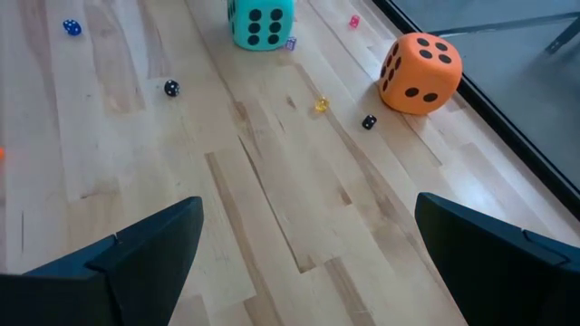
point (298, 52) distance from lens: 449 millimetres
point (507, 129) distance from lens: 420 millimetres
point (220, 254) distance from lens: 271 millimetres
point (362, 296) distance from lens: 274 millimetres
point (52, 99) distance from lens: 328 millimetres
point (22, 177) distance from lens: 276 millimetres
